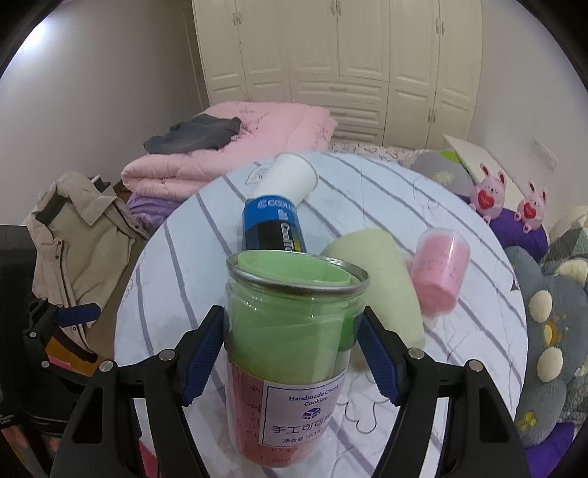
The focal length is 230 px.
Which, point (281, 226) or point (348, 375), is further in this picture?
point (281, 226)

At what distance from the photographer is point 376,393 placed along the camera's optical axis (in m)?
0.153

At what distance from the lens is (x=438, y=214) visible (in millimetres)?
285

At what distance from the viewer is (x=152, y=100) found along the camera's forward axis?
1.921 metres

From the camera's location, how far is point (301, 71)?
4.506ft

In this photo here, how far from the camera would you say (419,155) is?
1052 millimetres

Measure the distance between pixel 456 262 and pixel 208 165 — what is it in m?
0.830

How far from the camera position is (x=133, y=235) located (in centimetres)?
70.7

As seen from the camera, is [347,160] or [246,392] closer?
[246,392]

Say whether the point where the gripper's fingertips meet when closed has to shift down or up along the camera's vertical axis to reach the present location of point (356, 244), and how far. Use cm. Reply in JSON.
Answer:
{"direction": "up", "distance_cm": 4.2}

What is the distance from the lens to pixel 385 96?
4.424 feet

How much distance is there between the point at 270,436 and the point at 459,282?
195 mm

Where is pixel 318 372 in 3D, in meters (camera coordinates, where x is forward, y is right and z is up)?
(0.081, 0.011, -0.048)

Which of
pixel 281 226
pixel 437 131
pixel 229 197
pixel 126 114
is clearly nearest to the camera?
pixel 281 226

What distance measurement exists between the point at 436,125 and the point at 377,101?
1.775 feet

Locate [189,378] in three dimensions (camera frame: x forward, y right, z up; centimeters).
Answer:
(6.4, -3.5, -4.4)

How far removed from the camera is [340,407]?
150mm

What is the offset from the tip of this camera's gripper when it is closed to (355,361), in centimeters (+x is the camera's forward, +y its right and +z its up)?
(3.8, 5.4, -5.4)

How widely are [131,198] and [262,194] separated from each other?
112.2 cm

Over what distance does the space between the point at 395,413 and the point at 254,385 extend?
0.141 m

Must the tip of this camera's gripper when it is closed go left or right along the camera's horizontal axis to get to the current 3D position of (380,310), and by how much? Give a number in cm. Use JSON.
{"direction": "right", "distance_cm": 6.1}

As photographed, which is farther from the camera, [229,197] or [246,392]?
[229,197]

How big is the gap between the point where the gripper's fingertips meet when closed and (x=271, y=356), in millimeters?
50

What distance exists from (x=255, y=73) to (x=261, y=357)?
2.061 meters

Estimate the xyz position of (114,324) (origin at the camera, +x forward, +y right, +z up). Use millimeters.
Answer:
(503, -526, -217)

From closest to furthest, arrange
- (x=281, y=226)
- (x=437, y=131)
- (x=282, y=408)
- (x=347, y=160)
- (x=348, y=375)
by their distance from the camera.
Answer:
(x=282, y=408), (x=348, y=375), (x=281, y=226), (x=347, y=160), (x=437, y=131)

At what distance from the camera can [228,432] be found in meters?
0.138
